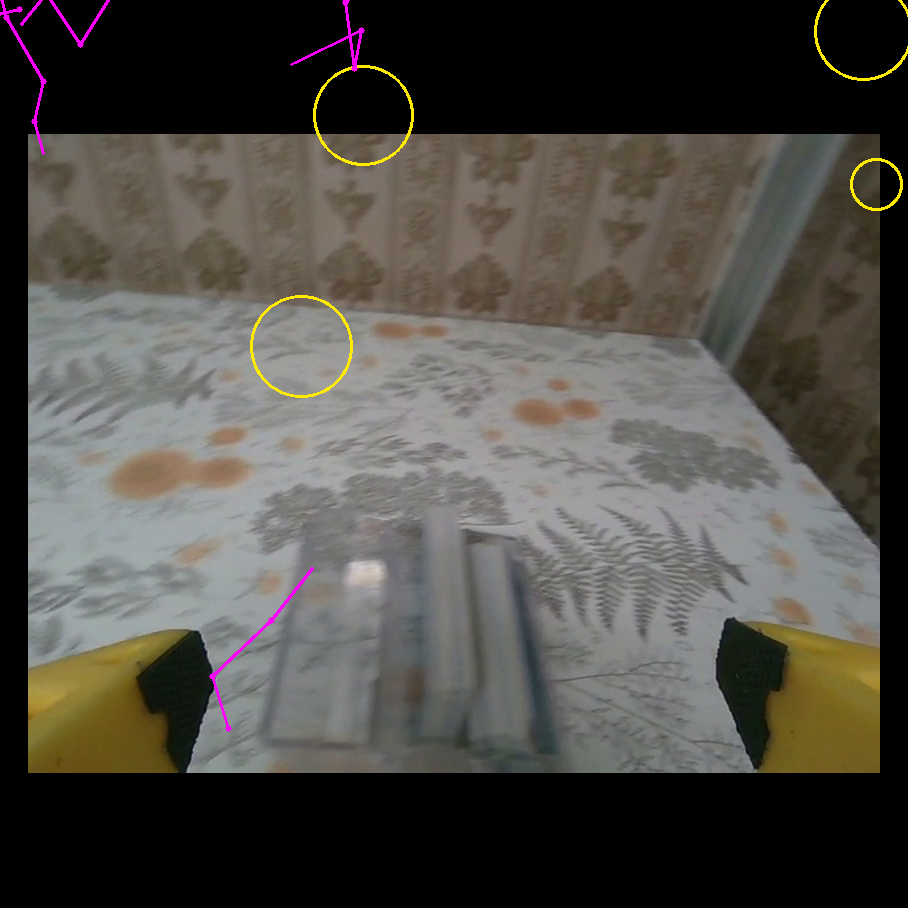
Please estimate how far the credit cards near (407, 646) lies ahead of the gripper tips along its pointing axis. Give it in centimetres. 12.0
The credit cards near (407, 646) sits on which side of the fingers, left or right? left
